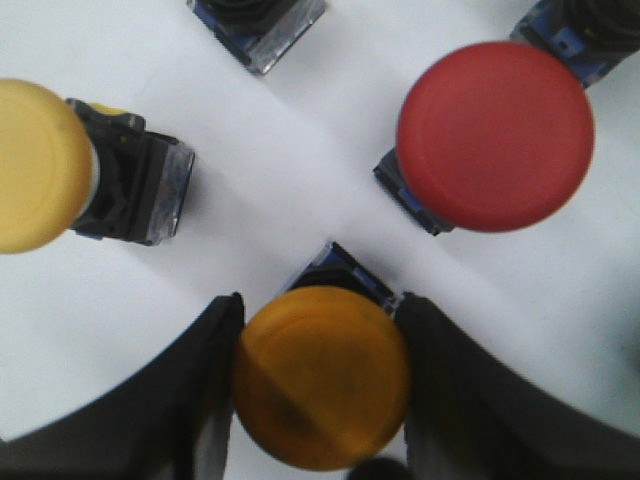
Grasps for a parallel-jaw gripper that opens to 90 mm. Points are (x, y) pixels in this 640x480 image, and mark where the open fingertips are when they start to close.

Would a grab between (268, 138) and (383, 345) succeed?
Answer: No

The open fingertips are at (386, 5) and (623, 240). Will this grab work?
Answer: Yes

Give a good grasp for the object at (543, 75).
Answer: [[401, 53], [530, 259]]

